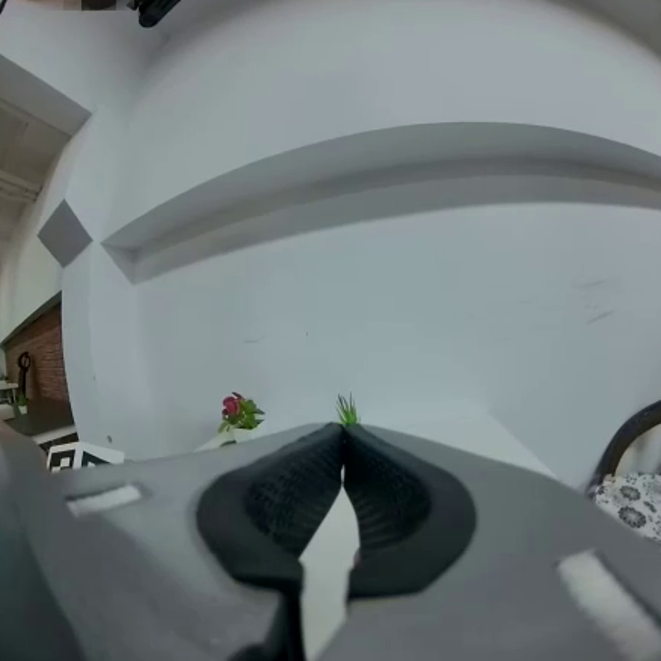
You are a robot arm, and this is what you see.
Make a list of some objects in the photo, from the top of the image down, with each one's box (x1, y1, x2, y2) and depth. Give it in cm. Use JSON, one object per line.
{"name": "small green plant", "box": [217, 392, 264, 433], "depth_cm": 52.0}
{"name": "small green plant", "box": [337, 394, 359, 426], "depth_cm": 52.0}

